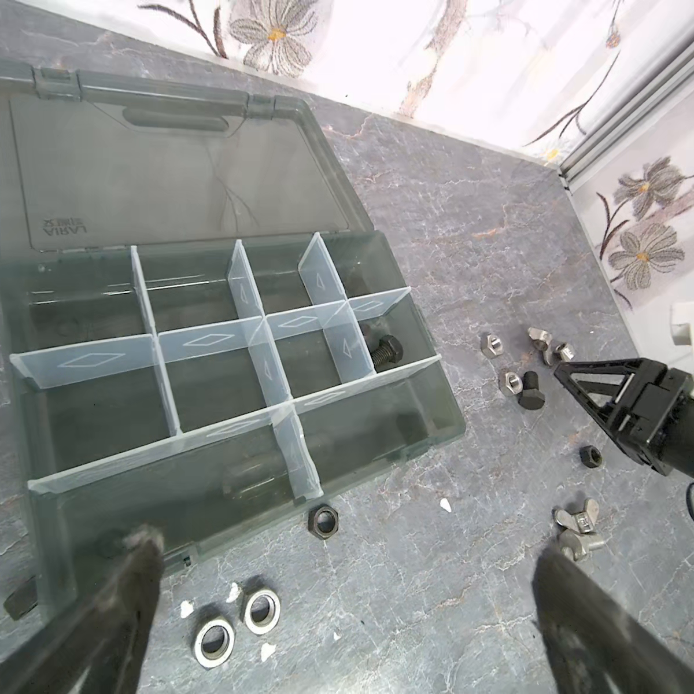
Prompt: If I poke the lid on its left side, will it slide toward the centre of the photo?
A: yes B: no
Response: A

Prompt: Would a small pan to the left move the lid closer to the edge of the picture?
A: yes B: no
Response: B

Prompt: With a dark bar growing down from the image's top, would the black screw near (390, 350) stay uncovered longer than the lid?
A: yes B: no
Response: A

